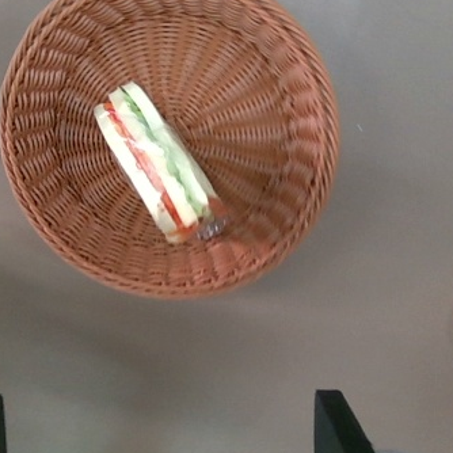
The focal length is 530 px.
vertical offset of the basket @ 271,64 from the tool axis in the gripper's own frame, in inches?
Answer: Move the gripper 5.0 in up.
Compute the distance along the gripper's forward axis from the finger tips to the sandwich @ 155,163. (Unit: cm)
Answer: 26.7 cm.
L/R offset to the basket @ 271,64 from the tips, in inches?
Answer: Something like 3.2 in to the right.
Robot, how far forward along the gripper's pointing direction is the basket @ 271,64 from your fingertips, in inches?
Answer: That'd be 12.9 in.
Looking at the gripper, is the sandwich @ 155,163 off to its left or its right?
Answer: That's left.
